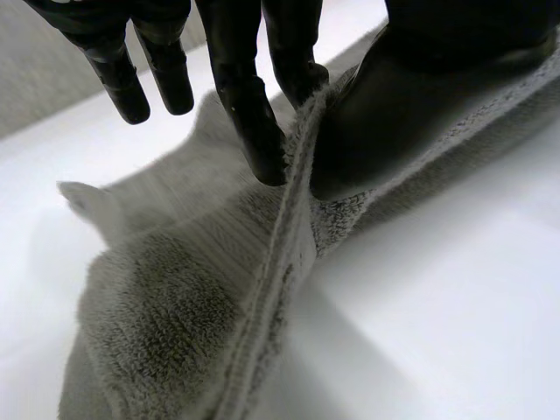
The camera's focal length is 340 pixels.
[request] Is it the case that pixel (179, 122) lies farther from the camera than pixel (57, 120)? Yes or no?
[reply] no
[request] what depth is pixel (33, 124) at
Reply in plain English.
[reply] It's 24.5 in away.
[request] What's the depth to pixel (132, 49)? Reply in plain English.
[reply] Roughly 25.6 in from the viewpoint.
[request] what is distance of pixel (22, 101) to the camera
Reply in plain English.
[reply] About 23.7 in.
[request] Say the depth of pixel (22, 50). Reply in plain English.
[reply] 22.4 in, roughly.
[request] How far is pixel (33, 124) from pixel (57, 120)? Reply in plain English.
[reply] Estimated: 2.2 in.
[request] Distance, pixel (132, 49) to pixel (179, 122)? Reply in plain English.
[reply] I get 10.1 in.
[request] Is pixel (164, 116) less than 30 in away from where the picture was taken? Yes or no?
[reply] yes
